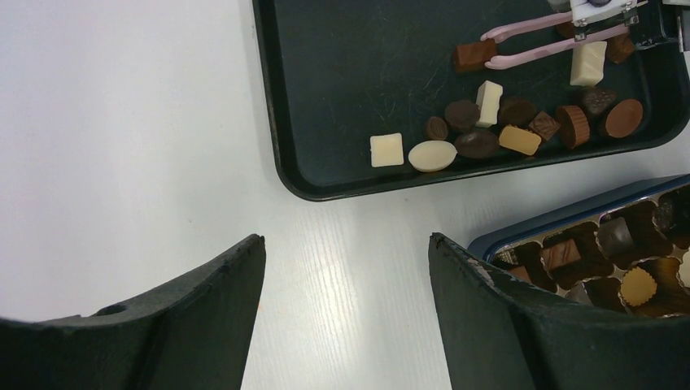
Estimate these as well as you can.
Input: If the image were displayed upside down on a monitor, which of the chocolate at x=478, y=142 or the pink tweezers at x=501, y=32 would a viewer see further up the screen?
Output: The chocolate
Input: If the gripper ignored the item closer to the image's top edge, which of the chocolate at x=478, y=142 or the pink tweezers at x=501, y=32 would it pick?
Output: The chocolate
